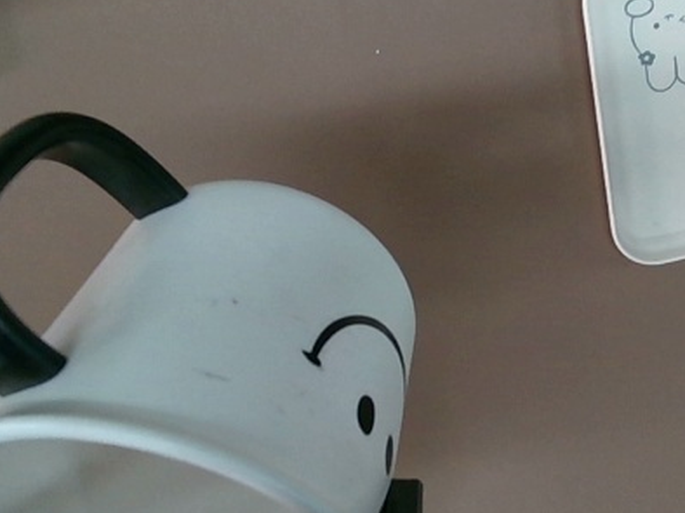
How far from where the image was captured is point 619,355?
504mm

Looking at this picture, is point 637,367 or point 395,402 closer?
point 395,402

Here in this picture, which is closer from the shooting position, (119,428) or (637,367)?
(119,428)

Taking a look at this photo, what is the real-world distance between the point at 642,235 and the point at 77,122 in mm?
414

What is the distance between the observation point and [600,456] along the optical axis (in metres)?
0.541

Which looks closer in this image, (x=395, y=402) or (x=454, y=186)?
(x=395, y=402)

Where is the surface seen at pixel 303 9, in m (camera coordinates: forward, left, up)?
(0.424, 0.023, 0.153)

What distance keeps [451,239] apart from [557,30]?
15.6 cm

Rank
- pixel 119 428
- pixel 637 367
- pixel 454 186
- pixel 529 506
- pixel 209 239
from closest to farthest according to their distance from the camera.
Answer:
pixel 119 428 → pixel 209 239 → pixel 454 186 → pixel 637 367 → pixel 529 506

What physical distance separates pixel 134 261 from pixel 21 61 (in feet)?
1.157

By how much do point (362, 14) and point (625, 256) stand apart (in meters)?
0.251

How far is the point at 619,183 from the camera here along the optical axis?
0.450 m

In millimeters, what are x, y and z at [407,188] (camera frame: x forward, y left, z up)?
(464, -46, 47)

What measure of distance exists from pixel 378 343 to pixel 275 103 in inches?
12.35

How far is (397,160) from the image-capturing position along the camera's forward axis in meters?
0.457

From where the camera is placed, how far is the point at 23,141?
140 millimetres

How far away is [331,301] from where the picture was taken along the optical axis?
0.156m

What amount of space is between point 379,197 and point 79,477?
1.044 feet

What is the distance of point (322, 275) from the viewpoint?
16.0cm

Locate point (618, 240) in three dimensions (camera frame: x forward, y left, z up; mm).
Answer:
(464, -197, 11)

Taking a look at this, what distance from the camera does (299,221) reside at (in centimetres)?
16.8

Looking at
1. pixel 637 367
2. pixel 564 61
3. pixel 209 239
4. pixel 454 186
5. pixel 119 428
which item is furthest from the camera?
pixel 637 367

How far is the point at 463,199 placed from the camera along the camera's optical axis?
0.464 meters
